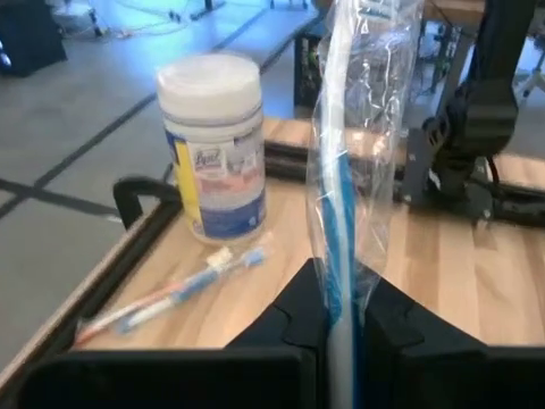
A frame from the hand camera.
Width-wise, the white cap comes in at 9.6 cm.
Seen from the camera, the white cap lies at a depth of 34.5 cm.
